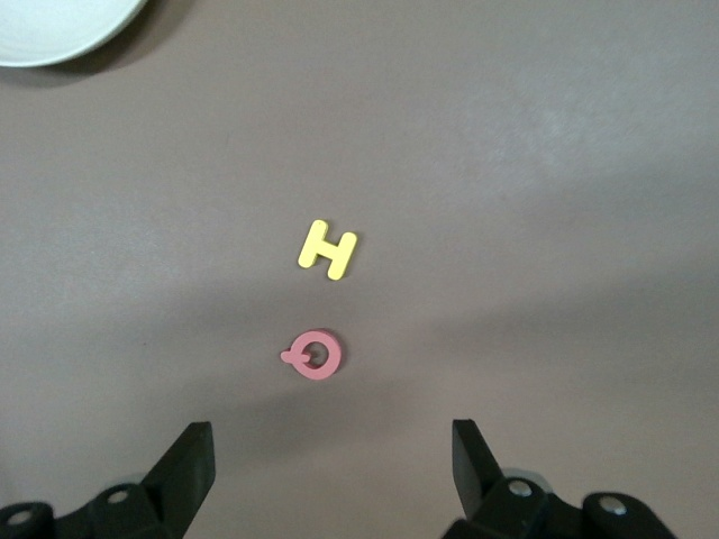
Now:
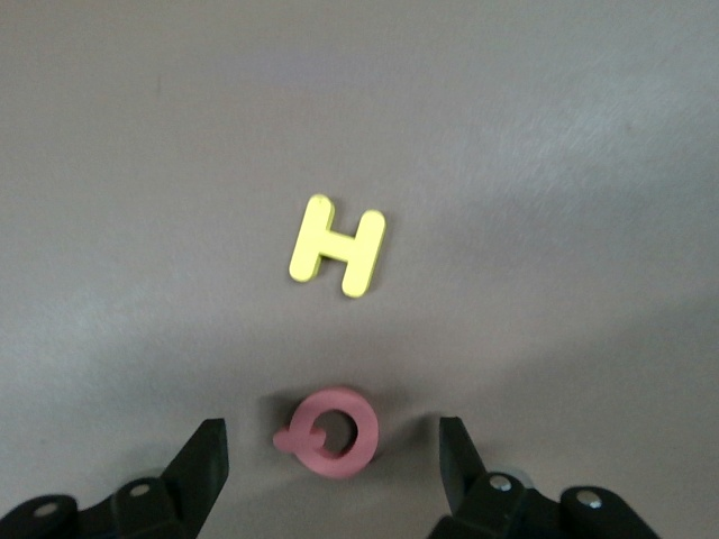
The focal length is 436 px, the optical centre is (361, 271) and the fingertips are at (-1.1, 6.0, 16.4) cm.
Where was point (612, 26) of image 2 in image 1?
[503, 137]
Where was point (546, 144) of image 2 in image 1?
[455, 202]
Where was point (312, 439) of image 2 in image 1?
[303, 357]
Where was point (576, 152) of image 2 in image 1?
[473, 208]
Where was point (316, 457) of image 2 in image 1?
[304, 367]
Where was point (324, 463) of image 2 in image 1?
[309, 370]
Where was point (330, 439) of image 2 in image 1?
[313, 357]
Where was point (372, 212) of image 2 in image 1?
[349, 232]
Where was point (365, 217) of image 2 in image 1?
[345, 235]
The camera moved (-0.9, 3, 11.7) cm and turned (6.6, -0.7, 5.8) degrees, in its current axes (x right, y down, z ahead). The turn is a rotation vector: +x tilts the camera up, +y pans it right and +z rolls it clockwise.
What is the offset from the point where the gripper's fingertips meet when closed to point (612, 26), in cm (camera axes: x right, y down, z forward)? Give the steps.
Same point in image 1: (503, 137)
Lens distortion: small
With the camera's turn undone = (503, 137) rotated by (-6.6, 0.7, -5.8) degrees = (493, 176)
Shift in y = 176 − 26 = 150 px
Pixels from centre = 176 − 271 = -95 px
Depth = (focal length × move down − pixels from centre × move ahead) / shift = (436 × 3 − (-95) × 11.7) / 150 = (1308 − (-1111.5)) / 150 = 2419.5 / 150 = 16.1 cm
Right of the camera ≈ 9.4 cm
Down from the camera ≈ -9.2 cm
From the fingertips = (right, down, depth) − fingertips = (9.4, -9.2, 16.1) − (-1.1, 6.0, 16.4) = (10.5, -15.2, -0.3) cm
Is that point where the fingertips would close? no
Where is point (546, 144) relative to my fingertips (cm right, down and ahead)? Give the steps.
Same point in image 1: (455, 202)
Lens distortion: small
With the camera's turn undone = (455, 202) rotated by (-6.6, 0.7, -5.8) degrees = (454, 243)
Shift in y = 243 − 144 = 99 px
Pixels from centre = 243 − 271 = -28 px
Depth = (focal length × move down − pixels from centre × move ahead) / shift = (436 × 3 − (-28) × 11.7) / 99 = (1308 − (-327.6)) / 99 = 1635.6 / 99 = 16.5 cm
Right of the camera = (x − centre x) × depth / focal length = (546 − 361) × 16.5 / 436 = 7.0 cm
Down from the camera = (y − centre y) × depth / focal length = (144 − 271) × 16.5 / 436 = -4.8 cm
From the fingertips = (right, down, depth) − fingertips = (7.0, -4.8, 16.5) − (-1.1, 6.0, 16.4) = (8.1, -10.8, 0.1) cm
Is that point where the fingertips would close? no
